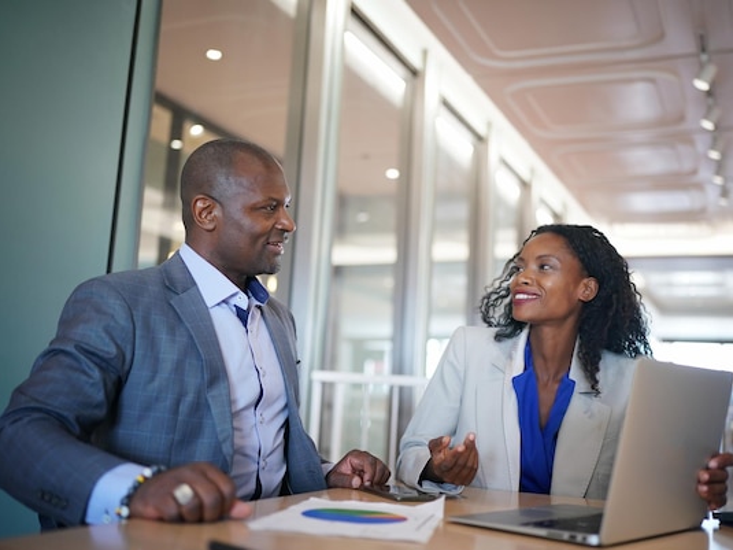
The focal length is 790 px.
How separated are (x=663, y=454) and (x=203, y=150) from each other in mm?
1121

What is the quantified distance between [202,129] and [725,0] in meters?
2.87

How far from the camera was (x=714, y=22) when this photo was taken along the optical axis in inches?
169

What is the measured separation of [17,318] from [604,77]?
166 inches

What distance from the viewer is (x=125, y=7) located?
7.98ft

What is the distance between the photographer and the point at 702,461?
1.27 metres

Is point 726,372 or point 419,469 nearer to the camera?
point 726,372

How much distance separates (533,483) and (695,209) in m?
7.39

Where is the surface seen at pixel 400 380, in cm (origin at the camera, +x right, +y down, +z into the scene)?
(15, 46, 342)

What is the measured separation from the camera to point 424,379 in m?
3.35

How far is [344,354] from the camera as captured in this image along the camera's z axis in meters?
4.51

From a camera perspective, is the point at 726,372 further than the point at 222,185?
No

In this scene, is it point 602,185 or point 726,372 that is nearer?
point 726,372

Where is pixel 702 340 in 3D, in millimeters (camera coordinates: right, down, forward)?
(7200, 1411, 16690)

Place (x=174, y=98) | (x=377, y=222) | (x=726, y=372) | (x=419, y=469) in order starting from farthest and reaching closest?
(x=377, y=222), (x=174, y=98), (x=419, y=469), (x=726, y=372)

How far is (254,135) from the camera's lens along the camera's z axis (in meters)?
3.33

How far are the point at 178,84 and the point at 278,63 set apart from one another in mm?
892

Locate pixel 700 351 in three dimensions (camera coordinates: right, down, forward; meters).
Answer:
(7.20, 1.65, 16.77)

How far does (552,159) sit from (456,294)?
183 centimetres

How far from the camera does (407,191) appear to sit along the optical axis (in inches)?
196

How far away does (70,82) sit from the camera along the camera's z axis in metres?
2.22

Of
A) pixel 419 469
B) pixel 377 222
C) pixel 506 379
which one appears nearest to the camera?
pixel 419 469

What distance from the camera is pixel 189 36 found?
284 centimetres
